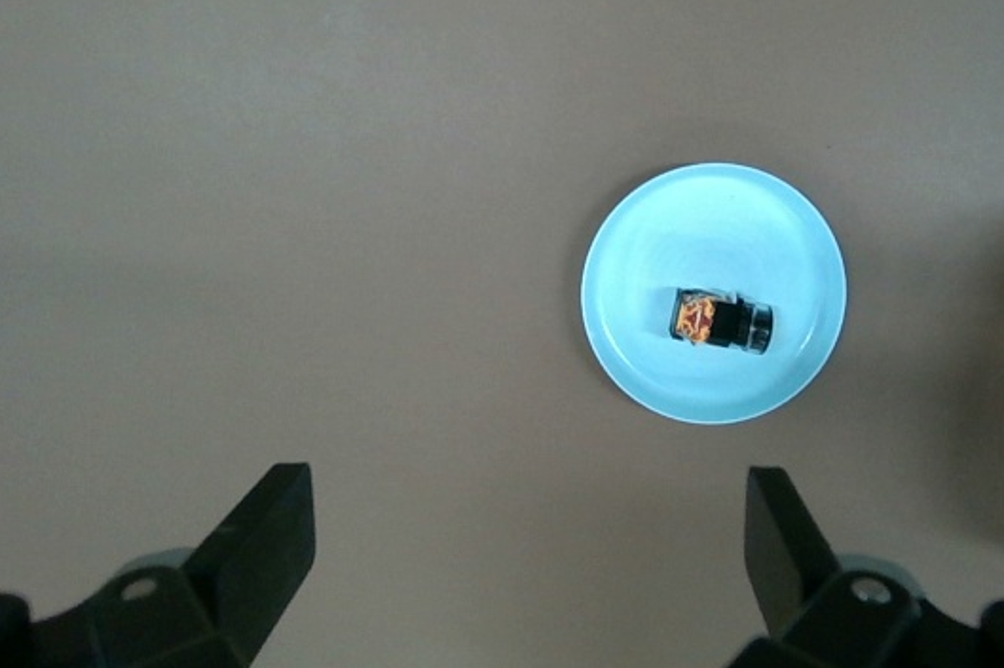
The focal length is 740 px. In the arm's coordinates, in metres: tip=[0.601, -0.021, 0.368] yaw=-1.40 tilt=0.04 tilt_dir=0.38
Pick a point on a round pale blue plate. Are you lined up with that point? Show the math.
Round pale blue plate: pixel (727, 228)
Spot straight below the gripper: (566, 289)
Gap right in the image: about 0.116 m
Gap up in the image: about 0.043 m
Image right, in the arm's axes = (cos(yaw), sin(yaw)) = (cos(-1.40), sin(-1.40)) = (0.170, -0.985)
Image up, in the arm's axes = (-sin(yaw), cos(yaw)) = (0.985, 0.170)
Move = gap right * image right + gap up * image up = 0.116 * (0.170, -0.985) + 0.043 * (0.985, 0.170) = (0.062, -0.107) m
New position = tip + move = (0.601, -0.021) + (0.062, -0.107) = (0.663, -0.128) m
Distance to move = sqrt(0.062^2 + (-0.107)^2) = 0.124 m
Lined up (within 0.02 m)? 0.124 >= 0.02, so no
